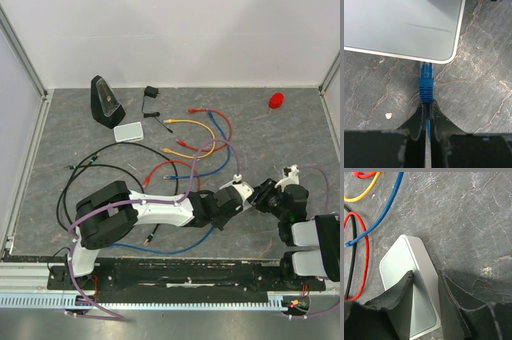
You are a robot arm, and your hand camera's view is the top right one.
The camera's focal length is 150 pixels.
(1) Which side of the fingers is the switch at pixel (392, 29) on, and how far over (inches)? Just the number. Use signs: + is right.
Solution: -1.1
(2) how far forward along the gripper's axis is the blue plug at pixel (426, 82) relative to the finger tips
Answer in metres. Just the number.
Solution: 0.005
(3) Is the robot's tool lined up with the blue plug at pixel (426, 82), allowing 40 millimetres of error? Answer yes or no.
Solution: Yes.
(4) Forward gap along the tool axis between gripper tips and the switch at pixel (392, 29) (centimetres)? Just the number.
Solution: 2.7
